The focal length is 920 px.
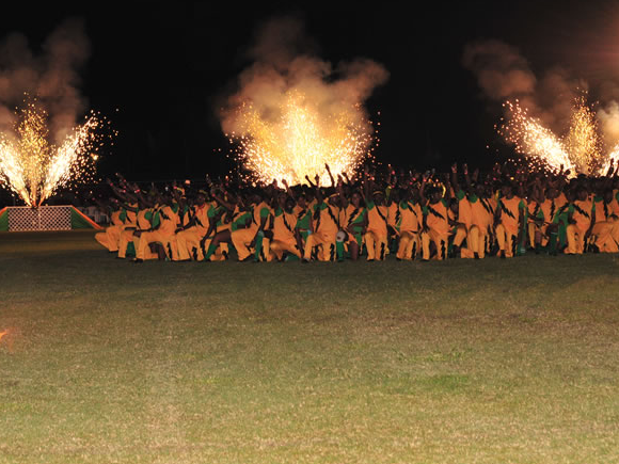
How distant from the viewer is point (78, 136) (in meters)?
35.8

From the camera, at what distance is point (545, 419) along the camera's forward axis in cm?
520

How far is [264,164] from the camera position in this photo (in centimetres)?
3383

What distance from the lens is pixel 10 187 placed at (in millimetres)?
43752

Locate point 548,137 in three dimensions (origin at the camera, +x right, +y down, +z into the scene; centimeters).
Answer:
(1055, -421, 4117)

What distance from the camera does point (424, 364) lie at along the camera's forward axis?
688cm

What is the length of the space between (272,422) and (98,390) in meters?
1.51

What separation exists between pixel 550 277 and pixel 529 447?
28.3 feet

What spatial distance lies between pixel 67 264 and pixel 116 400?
39.7ft

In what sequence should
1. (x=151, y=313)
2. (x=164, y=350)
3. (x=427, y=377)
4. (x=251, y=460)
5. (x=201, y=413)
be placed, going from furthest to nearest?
1. (x=151, y=313)
2. (x=164, y=350)
3. (x=427, y=377)
4. (x=201, y=413)
5. (x=251, y=460)

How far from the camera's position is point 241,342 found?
7970 millimetres

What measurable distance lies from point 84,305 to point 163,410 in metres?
5.62

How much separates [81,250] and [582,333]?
51.1 ft

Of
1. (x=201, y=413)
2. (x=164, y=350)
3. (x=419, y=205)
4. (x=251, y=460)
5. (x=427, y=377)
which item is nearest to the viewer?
(x=251, y=460)

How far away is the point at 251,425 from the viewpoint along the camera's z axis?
513 cm

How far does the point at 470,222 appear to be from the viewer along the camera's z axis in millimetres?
16815

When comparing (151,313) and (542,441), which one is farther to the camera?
(151,313)

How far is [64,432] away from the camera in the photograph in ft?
16.4

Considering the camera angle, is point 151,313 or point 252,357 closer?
point 252,357

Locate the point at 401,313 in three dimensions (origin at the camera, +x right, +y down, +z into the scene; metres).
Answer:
(0.96, 0.85, 9.68)

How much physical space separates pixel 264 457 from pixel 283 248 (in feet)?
41.5

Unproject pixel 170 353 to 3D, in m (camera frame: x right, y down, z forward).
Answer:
(-1.14, 1.00, 7.52)

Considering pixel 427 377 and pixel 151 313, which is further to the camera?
pixel 151 313
